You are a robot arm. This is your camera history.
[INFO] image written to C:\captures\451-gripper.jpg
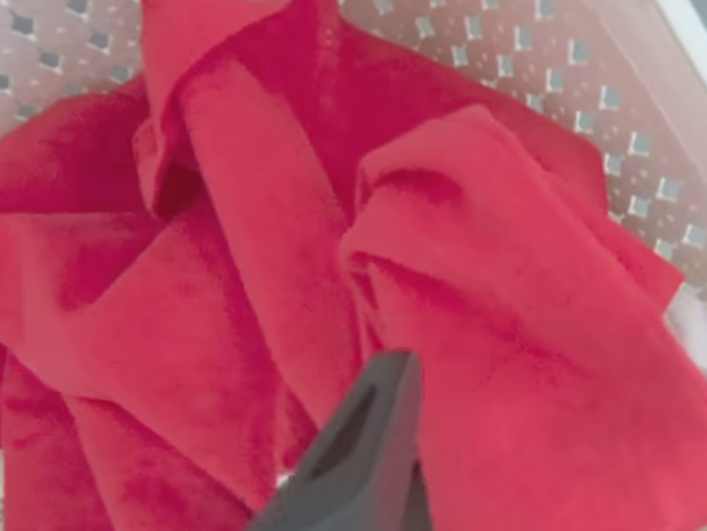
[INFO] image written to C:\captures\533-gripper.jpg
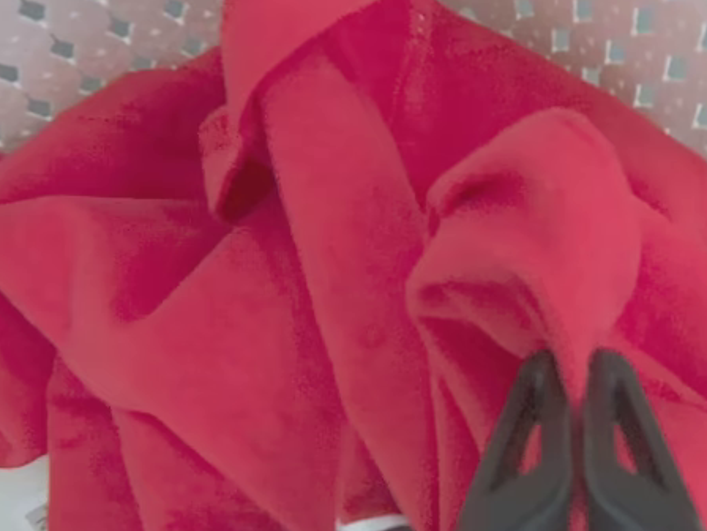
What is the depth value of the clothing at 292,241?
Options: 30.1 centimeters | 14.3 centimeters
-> 14.3 centimeters
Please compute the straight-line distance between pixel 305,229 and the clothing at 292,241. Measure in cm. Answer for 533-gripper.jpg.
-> 1.1 centimeters.
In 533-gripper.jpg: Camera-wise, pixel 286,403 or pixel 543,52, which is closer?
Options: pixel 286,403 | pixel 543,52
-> pixel 286,403
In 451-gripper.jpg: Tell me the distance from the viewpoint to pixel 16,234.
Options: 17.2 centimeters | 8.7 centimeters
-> 17.2 centimeters
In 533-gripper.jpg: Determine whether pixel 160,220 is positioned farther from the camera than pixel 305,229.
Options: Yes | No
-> Yes
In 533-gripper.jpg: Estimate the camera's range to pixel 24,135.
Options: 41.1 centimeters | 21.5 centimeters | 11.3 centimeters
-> 21.5 centimeters
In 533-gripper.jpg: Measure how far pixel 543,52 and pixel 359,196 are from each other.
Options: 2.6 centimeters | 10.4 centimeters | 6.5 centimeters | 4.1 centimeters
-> 6.5 centimeters
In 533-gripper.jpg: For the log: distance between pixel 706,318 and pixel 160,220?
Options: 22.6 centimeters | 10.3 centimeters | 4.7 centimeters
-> 10.3 centimeters
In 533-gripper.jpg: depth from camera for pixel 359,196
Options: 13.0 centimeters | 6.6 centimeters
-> 13.0 centimeters
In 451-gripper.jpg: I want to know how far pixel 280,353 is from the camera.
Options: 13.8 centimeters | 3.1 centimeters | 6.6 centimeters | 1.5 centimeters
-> 13.8 centimeters
